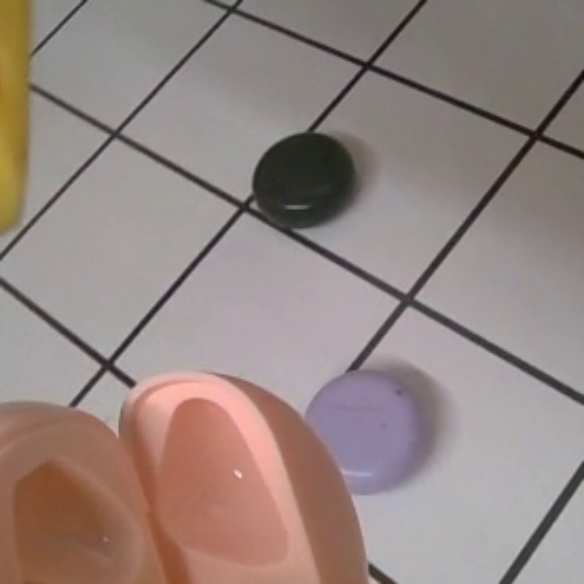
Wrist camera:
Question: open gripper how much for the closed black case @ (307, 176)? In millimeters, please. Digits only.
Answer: 48

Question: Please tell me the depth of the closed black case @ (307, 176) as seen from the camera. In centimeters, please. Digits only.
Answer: 38.2

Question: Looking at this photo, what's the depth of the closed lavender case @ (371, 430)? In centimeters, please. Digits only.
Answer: 31.7

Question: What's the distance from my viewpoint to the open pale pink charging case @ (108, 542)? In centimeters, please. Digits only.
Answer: 8.8

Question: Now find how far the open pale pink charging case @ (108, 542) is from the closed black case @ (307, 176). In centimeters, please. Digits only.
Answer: 30.9

